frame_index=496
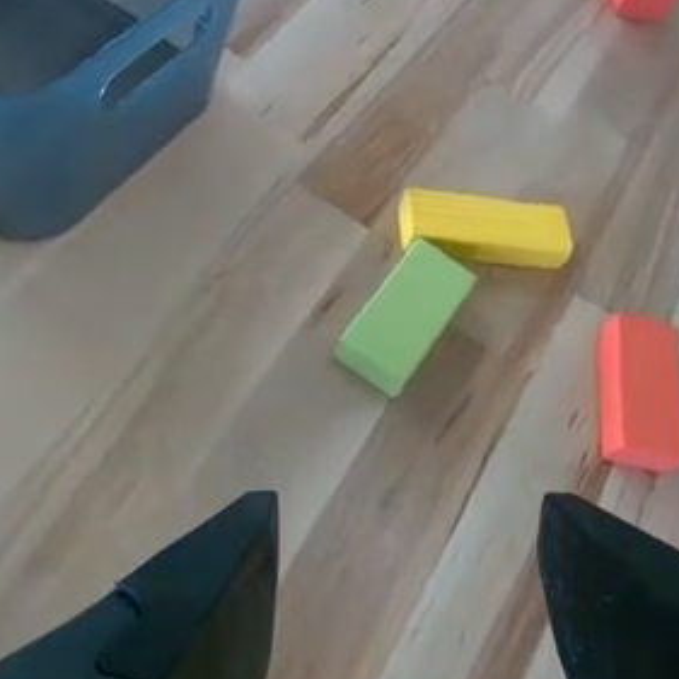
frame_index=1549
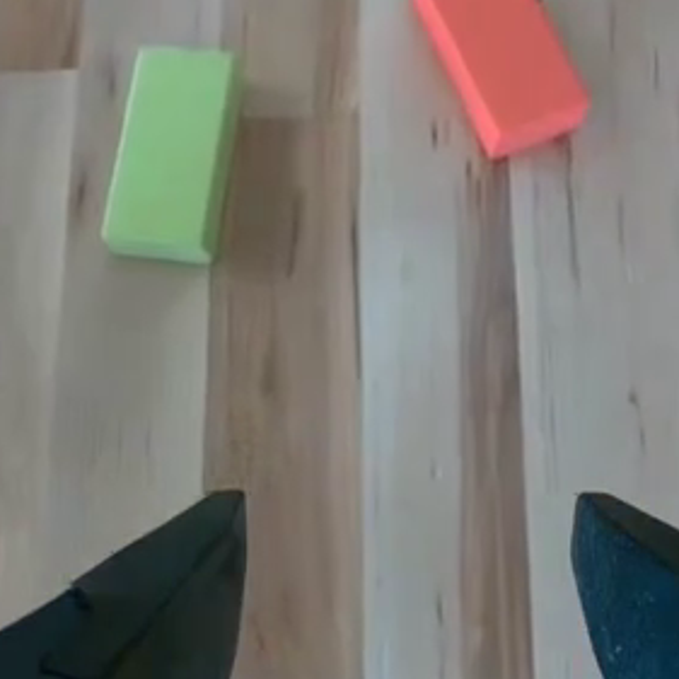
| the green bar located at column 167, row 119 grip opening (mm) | 31 |
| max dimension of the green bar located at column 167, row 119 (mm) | 63 |
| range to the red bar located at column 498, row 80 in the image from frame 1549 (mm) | 220 |
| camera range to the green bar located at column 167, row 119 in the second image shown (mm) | 222 |
